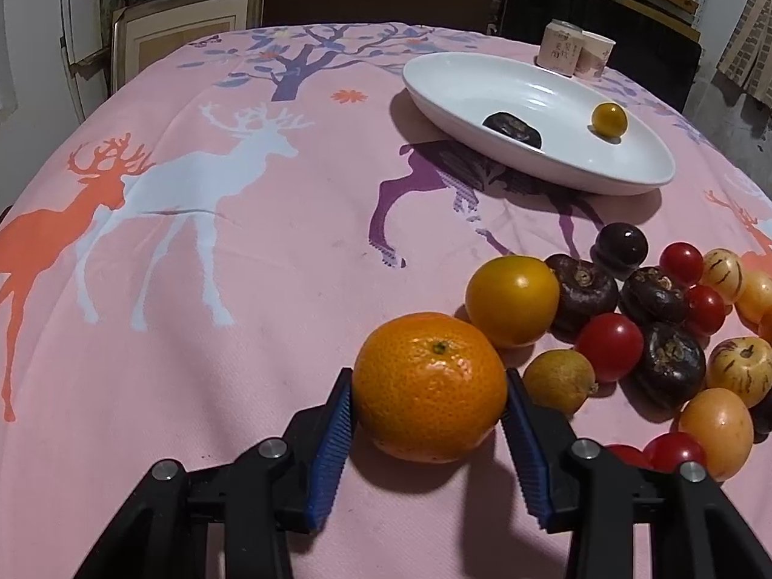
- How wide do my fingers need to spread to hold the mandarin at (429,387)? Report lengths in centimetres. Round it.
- 5cm.
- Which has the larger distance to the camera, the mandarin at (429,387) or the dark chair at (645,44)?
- The dark chair.
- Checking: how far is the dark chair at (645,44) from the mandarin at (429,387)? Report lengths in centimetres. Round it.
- 175cm.
